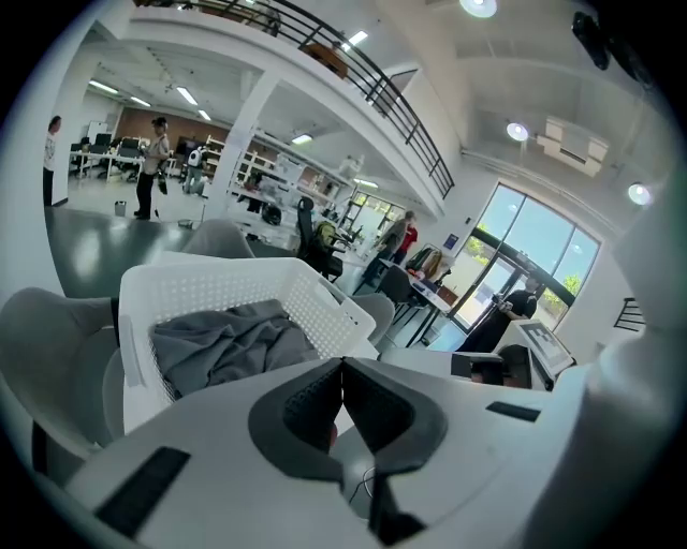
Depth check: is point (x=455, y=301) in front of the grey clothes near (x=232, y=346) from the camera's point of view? No
